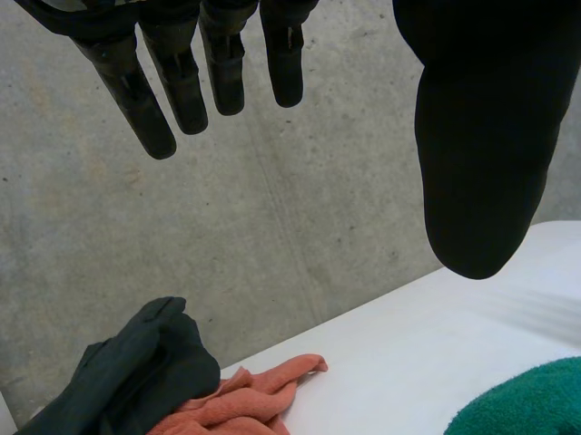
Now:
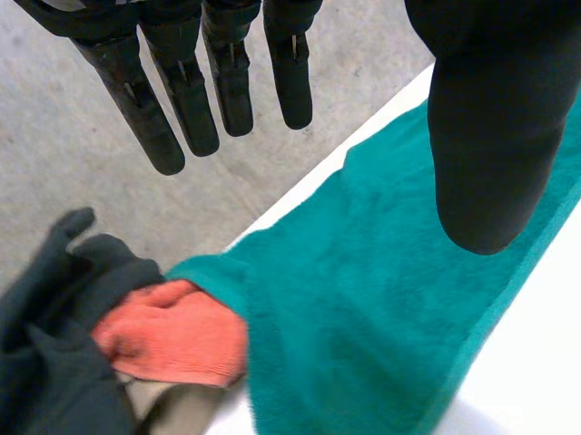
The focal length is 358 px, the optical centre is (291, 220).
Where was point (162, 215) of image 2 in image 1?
[234, 293]
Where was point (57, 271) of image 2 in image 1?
[140, 364]
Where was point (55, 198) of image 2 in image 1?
[154, 251]
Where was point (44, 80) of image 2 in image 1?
[185, 153]
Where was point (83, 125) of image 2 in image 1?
[200, 197]
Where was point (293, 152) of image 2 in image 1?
[373, 271]
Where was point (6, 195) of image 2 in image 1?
[119, 238]
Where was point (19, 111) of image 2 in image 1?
[157, 173]
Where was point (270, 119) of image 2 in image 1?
[361, 234]
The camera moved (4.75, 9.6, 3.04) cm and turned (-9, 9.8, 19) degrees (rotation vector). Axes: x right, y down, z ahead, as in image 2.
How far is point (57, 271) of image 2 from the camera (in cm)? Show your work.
Same point in image 1: (140, 364)
Lens distortion: small
Corrected for the turn = (140, 364) rotated by (9, -9.8, -19) degrees = (124, 362)
Disparity in y = 362 - 271 = 91 px
Pixels from centre = 362 - 220 = 142 px
Depth = (focal length * move down - pixels from centre * move ahead) / disparity = (358 * 9.6 - 142 * 3.04) / 91 = (3436.8 - 431.68) / 91 = 3005.12 / 91 = 33.0 cm
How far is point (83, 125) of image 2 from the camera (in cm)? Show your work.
Same point in image 1: (200, 197)
Lens distortion: small
Corrected for the turn = (200, 197) rotated by (9, -9.8, -19) degrees = (118, 182)
Disparity in y = 182 - 125 = 57 px
Pixels from centre = 182 - 220 = -38 px
Depth = (focal length * move down - pixels from centre * move ahead) / disparity = (358 * 9.6 - (-38) * 3.04) / 57 = (3436.8 - (-115.52)) / 57 = 3552.32 / 57 = 62.3 cm
